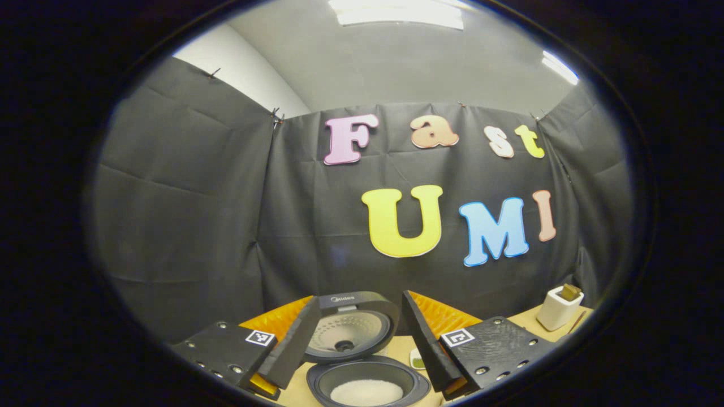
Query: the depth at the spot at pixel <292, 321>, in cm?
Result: Around 10.0 cm.
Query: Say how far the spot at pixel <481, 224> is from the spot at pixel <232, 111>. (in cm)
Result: Roughly 149.2 cm in a straight line.
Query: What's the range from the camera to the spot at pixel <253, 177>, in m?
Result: It's 0.871 m away.
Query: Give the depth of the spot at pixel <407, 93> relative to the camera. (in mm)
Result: The camera is 2145 mm from the spot at pixel <407, 93>.
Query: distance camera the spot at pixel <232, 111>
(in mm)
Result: Approximately 708 mm.
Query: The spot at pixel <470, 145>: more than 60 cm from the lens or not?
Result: Yes.
